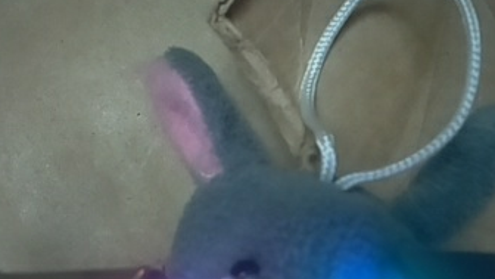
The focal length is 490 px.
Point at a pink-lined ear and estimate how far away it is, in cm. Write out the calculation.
Location: (178, 111)
Endpoints: (154, 62), (211, 177)
Span in the image = sqrt((211 - 154)**2 + (177 - 62)**2) = 128 px
Physical span ~ 2.5 cm
Depth = focal length * physical span / span in the image = 490 * 2.5 / 128 = 9.6 cm
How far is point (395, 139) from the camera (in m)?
0.092
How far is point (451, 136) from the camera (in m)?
0.093
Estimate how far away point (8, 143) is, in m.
0.091
